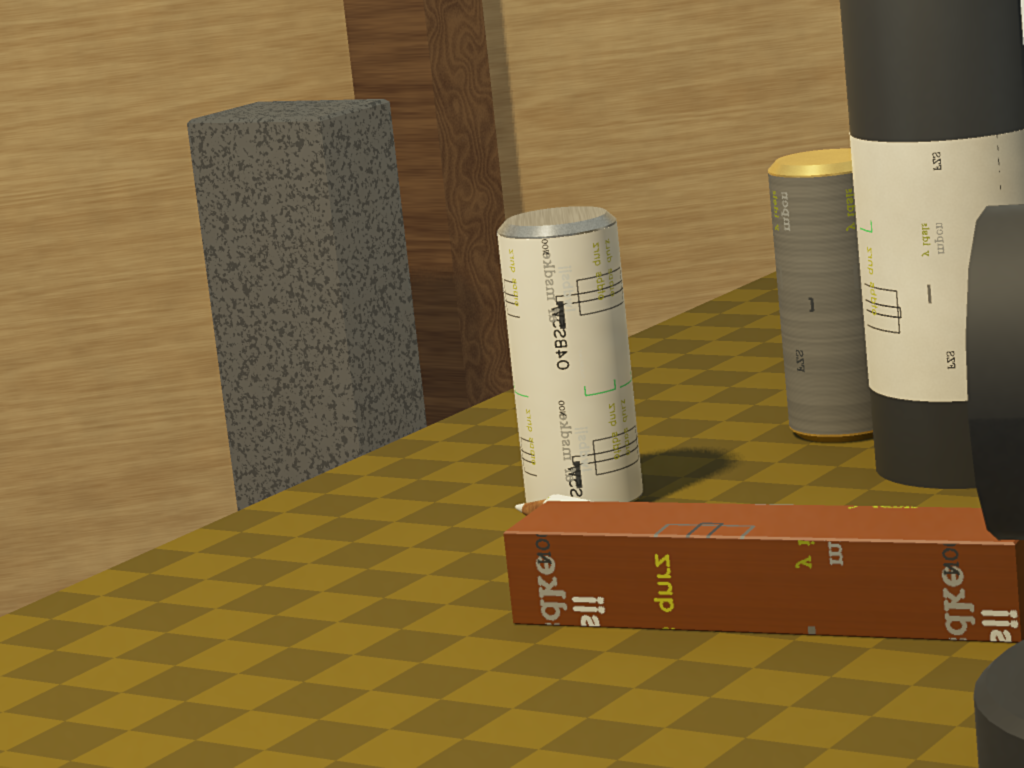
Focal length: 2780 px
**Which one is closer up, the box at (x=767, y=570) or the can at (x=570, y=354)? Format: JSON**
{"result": "box"}

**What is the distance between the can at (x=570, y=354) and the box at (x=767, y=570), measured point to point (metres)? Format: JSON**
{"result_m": 0.20}

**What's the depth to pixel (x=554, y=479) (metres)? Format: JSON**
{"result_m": 1.24}

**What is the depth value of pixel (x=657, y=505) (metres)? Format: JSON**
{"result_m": 1.11}

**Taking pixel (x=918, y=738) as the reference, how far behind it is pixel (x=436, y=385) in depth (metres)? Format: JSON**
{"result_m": 2.62}

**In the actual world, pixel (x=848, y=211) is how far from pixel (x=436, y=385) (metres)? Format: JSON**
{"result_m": 2.28}

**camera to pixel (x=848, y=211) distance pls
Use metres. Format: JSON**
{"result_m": 1.30}

